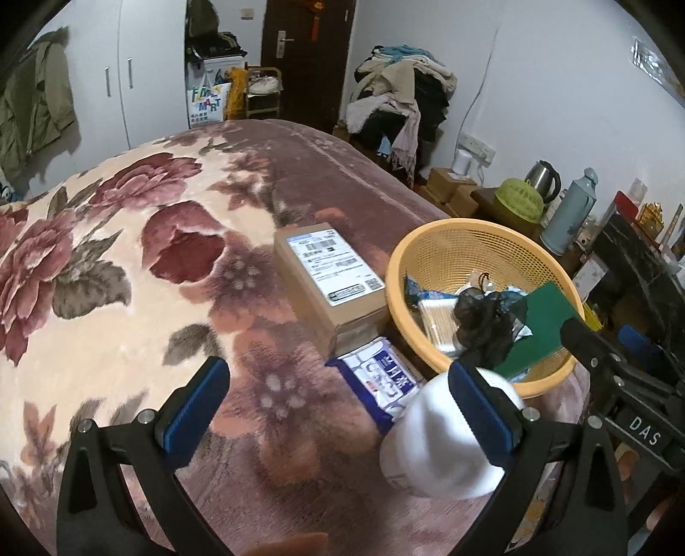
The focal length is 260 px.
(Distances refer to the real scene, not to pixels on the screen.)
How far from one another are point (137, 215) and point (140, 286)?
24.8 cm

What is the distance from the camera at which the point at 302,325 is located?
1.115 ft

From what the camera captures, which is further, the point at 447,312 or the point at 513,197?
the point at 513,197

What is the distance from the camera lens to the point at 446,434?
138mm

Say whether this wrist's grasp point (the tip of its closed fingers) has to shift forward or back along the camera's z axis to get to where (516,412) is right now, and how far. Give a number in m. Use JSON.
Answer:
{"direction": "back", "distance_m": 0.062}

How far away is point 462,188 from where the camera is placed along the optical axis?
4.297 ft

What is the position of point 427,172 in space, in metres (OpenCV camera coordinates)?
(0.614, -0.812, 1.705)

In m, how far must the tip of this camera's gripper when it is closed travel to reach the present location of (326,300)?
0.15

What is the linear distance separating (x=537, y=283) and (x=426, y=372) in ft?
0.77

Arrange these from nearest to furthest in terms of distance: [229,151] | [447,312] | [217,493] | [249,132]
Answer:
[217,493] → [447,312] → [229,151] → [249,132]

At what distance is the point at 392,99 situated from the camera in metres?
1.25

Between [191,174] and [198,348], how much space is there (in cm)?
51.8

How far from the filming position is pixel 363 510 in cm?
19.2

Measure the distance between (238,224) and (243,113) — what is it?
137.1 centimetres

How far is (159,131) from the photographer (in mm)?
1071

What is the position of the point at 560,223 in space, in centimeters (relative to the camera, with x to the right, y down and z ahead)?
(80.7, -22.7, 70.3)

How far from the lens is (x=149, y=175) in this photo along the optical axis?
22.96 inches

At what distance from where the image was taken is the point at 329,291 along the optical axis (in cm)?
29.1

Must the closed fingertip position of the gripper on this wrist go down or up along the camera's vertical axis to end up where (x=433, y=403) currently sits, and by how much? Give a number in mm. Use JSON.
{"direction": "down", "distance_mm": 44}

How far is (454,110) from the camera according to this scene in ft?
4.27

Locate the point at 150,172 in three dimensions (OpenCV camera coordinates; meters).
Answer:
(-0.581, -0.345, 0.592)

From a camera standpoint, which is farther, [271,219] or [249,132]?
[249,132]

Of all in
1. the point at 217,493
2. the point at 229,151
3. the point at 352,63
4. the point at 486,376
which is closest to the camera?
the point at 486,376

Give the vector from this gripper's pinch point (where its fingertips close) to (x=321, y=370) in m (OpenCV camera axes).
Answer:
(-0.024, 0.067, 0.172)

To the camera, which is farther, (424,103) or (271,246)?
(424,103)

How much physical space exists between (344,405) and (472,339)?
15.9 centimetres

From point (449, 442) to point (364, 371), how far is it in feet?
0.52
